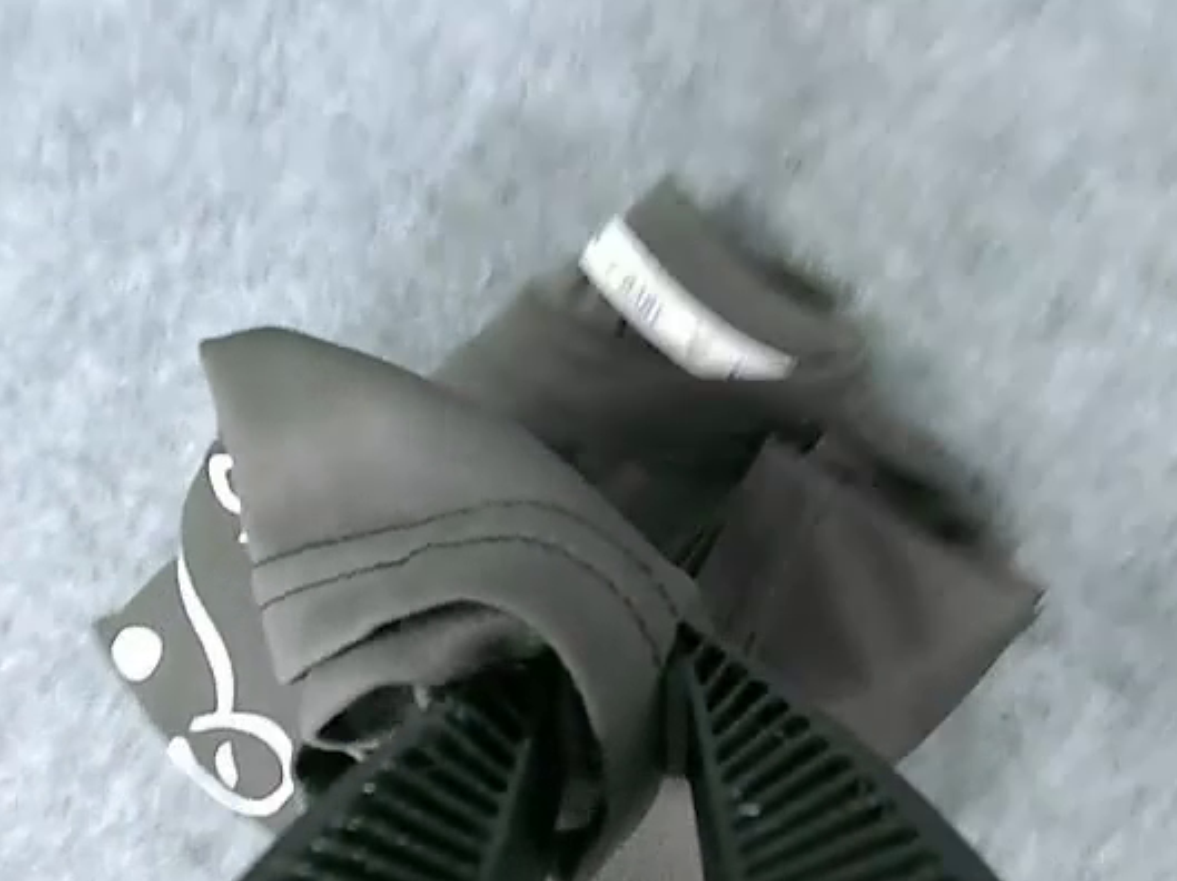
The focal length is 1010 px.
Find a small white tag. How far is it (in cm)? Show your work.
Position in the image: (621, 268)
Edge pixels: (588, 243), (756, 379)
Size in the image = √((756 - 588)² + (379 - 243)²) = 216 px
Physical size ≈ 4.6 cm
Distance from the camera = focal length × physical size / size in the image = 1010 × 4.6 / 216 = 21.5 cm
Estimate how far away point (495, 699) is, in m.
0.11
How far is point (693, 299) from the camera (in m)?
0.21
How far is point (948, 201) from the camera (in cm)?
24.1
